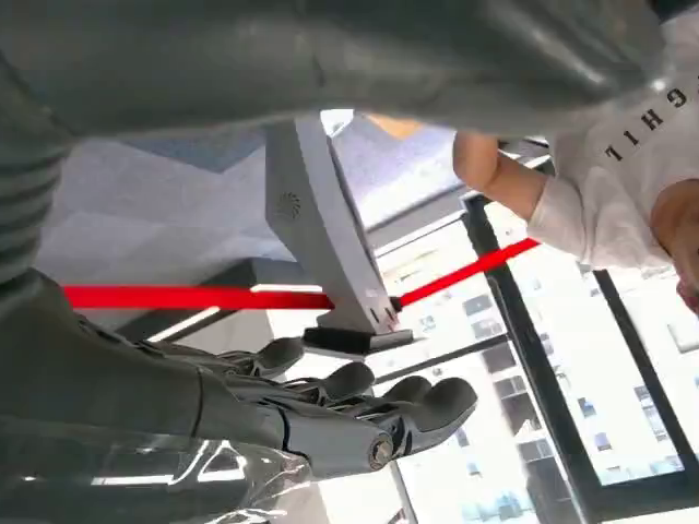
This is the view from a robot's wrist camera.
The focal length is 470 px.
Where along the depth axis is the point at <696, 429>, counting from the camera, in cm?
around 267.3 cm
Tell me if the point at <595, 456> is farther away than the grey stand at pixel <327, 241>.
yes
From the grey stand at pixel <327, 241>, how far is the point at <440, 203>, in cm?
around 244.2 cm
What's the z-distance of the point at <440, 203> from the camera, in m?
around 3.679 m
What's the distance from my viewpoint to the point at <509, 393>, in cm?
around 352.4 cm
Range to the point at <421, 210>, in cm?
around 374.4 cm
